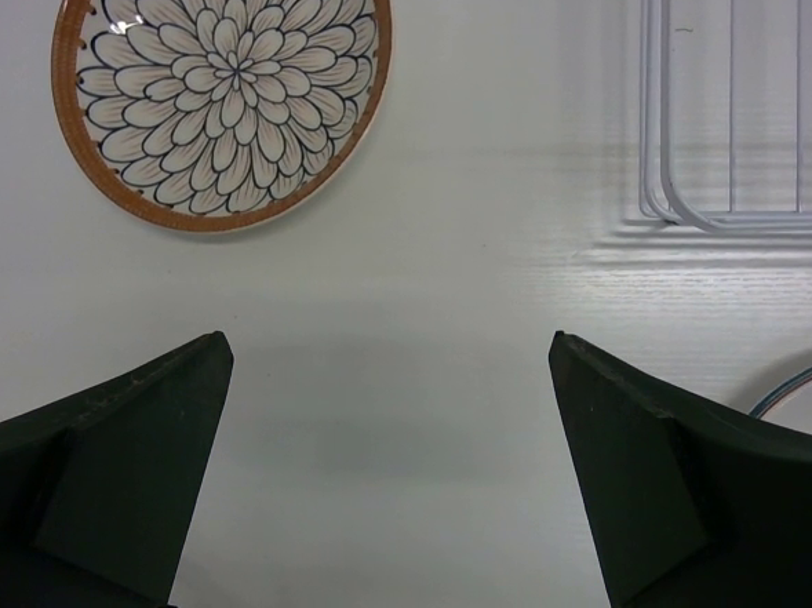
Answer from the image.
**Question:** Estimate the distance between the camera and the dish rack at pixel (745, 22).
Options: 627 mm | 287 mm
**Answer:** 287 mm

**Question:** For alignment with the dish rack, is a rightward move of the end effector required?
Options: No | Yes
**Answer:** Yes

